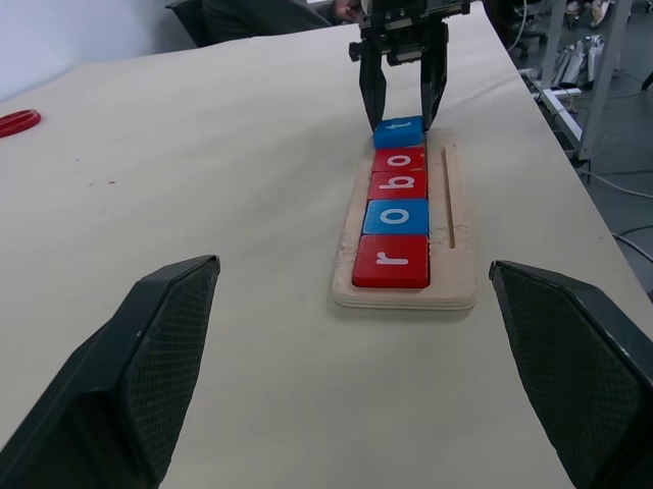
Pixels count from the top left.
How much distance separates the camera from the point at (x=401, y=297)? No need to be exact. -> about 16 cm
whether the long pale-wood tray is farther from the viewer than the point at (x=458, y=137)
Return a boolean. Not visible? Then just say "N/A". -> false
